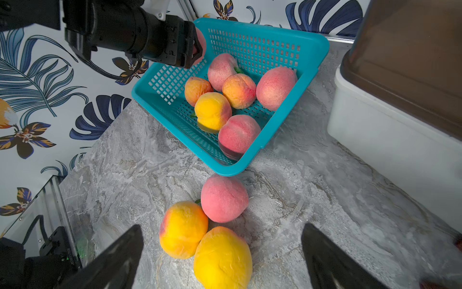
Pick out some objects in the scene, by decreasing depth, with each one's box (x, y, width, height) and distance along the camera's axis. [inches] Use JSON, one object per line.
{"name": "orange peach", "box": [184, 77, 29, 30], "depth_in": 14.6}
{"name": "teal plastic basket", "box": [132, 18, 197, 158], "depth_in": 13.8}
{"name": "orange peach", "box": [222, 73, 35, 36], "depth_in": 12.6}
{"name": "yellow peach", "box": [195, 92, 37, 41], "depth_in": 12.5}
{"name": "orange peach", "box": [159, 201, 49, 58], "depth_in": 9.6}
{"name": "yellow peach", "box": [193, 227, 59, 62], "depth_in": 8.0}

